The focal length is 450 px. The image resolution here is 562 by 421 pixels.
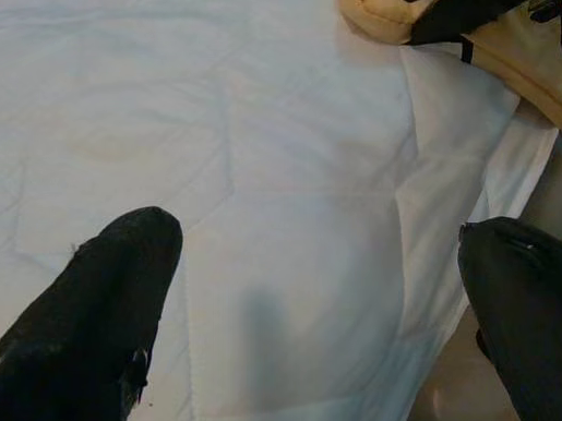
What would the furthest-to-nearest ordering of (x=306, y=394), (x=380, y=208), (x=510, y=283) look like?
(x=380, y=208) > (x=306, y=394) > (x=510, y=283)

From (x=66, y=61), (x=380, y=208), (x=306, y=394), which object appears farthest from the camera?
(x=66, y=61)

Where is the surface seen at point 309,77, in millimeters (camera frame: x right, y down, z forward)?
(17, -81, 273)

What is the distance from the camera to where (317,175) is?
24.9cm

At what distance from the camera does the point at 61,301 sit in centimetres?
6.7

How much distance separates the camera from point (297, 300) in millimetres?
223

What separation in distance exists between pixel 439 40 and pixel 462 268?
8.33 inches

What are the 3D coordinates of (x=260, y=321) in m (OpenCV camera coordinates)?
(-0.010, 0.053, 0.217)

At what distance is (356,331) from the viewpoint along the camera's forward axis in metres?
0.232

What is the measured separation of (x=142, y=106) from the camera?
0.897ft

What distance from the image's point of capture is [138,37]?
0.993ft

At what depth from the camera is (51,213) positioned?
24.5 cm

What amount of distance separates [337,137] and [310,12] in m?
0.098

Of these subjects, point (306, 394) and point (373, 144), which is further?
point (373, 144)

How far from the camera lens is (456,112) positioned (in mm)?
280

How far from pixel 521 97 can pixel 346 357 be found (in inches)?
9.09

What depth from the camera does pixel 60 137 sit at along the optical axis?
0.884ft

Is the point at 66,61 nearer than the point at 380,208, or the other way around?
the point at 380,208

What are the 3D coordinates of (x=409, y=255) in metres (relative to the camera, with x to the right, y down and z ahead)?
(0.073, 0.026, 0.257)

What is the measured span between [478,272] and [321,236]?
144 millimetres

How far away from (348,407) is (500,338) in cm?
15.9

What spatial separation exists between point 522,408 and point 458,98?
238mm

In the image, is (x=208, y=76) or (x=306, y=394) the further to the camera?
(x=208, y=76)
